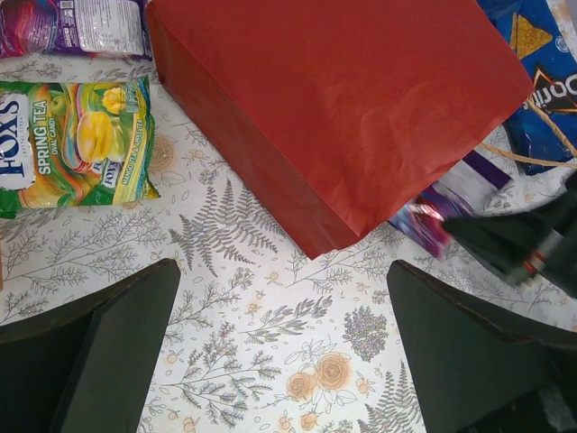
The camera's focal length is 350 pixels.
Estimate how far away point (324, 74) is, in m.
0.278
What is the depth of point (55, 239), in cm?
34.2
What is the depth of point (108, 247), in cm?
35.4
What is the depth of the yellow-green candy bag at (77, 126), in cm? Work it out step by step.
Actual size: about 11.9 cm
Endpoints: (76, 84), (79, 204)
Size in pixels = sqrt((79 - 76)^2 + (204 - 84)^2) = 120 px
Distance = focal length * actual size / size in pixels = 350 * 11.9 / 120 = 34.7 cm
